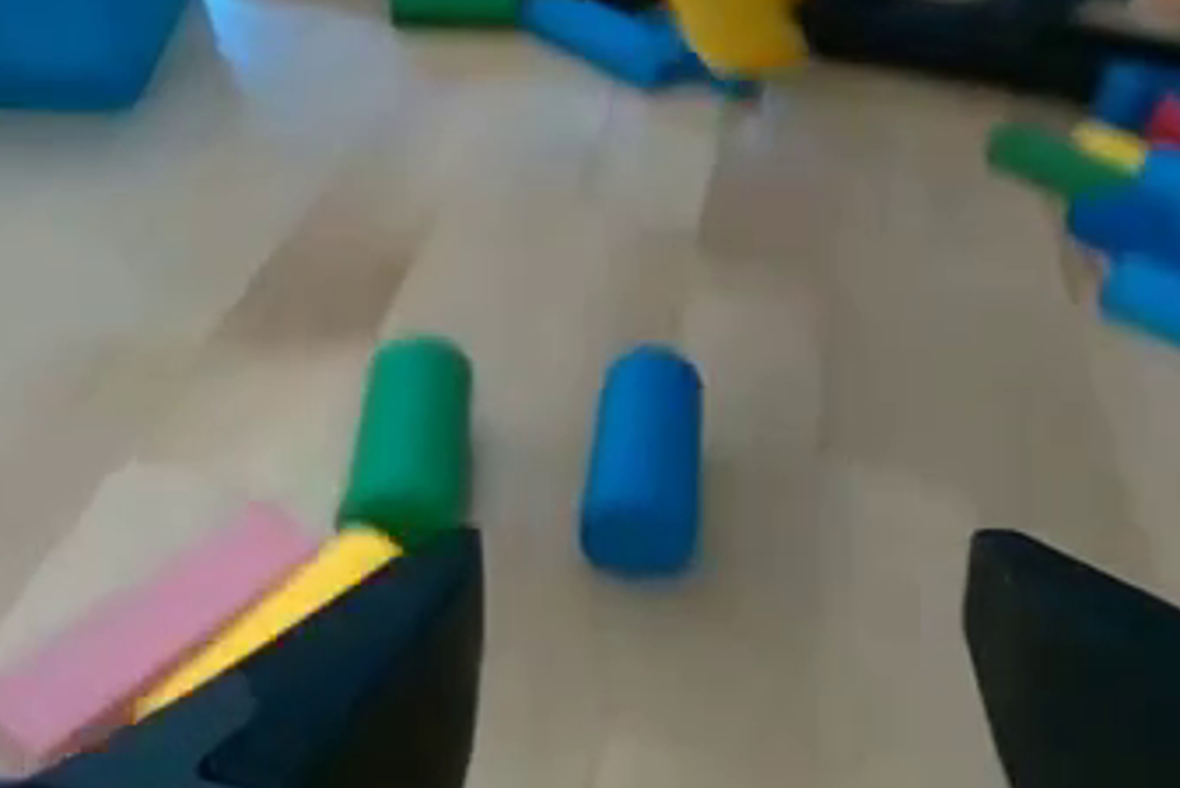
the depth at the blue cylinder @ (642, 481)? Approx. 27.7 cm.
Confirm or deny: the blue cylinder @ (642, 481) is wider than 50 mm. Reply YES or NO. NO.
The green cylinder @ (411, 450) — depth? Approx. 27.7 cm.
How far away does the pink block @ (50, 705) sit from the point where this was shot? Approx. 22.8 cm.
